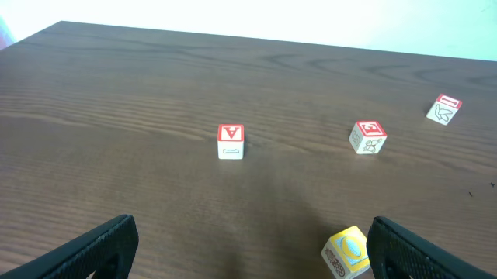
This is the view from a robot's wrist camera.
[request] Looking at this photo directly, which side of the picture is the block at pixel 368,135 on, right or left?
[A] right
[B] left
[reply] A
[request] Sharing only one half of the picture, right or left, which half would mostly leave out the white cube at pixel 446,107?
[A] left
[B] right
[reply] A
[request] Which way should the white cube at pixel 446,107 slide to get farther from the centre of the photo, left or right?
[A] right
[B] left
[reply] A
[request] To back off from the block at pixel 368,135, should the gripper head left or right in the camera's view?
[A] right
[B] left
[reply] B
